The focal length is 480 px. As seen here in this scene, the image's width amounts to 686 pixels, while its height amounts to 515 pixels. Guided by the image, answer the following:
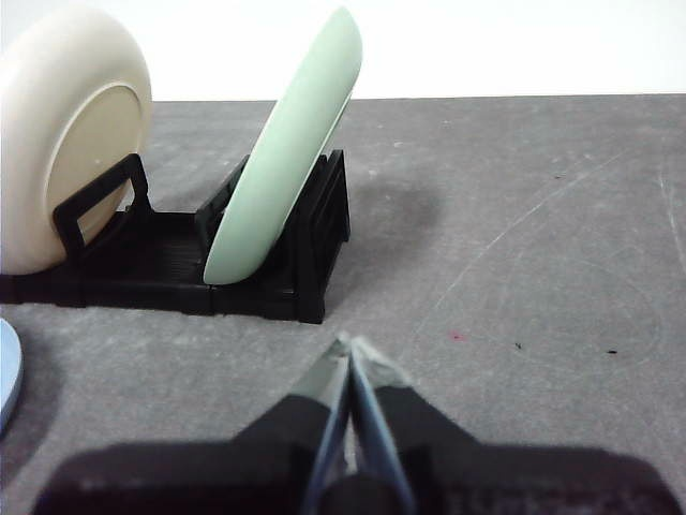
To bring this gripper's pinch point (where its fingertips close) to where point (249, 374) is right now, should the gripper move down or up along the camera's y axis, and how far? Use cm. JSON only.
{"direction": "down", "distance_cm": 4.5}

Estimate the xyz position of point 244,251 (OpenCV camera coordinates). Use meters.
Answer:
(-0.059, -0.002, 0.266)

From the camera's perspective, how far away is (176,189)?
52.0 centimetres

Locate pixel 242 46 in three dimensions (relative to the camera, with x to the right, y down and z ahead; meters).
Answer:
(-0.165, -0.317, 0.735)

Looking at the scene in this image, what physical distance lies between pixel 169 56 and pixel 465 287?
65.0 cm

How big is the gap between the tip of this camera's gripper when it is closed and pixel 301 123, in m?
0.143

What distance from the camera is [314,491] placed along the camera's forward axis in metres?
0.078

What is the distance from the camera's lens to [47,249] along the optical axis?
1.087 ft

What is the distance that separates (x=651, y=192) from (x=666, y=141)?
13.4cm

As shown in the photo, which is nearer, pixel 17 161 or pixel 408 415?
pixel 408 415

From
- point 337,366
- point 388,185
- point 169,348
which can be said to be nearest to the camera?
point 337,366

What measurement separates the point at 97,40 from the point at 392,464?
12.59 inches

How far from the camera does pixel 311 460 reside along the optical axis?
0.073 meters

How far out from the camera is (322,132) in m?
0.256

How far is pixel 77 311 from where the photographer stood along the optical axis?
0.352m

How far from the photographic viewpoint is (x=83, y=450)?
252 mm

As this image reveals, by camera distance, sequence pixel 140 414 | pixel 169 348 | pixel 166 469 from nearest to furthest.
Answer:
pixel 166 469 → pixel 140 414 → pixel 169 348

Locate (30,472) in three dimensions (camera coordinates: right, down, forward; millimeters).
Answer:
(-162, 109, 243)

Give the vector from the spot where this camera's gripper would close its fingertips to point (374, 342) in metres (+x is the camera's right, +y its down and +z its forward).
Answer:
(0.015, 0.029, 0.171)

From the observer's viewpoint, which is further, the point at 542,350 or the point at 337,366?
the point at 542,350

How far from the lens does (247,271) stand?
287 mm

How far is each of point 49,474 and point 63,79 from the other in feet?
0.702

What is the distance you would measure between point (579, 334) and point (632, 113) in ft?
1.421

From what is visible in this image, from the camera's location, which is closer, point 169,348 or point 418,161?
point 169,348

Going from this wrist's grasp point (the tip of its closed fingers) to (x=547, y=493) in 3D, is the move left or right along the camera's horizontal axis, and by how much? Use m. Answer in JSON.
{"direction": "right", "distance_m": 0.022}

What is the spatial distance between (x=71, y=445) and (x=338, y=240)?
0.221 metres

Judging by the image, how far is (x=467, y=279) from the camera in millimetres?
351
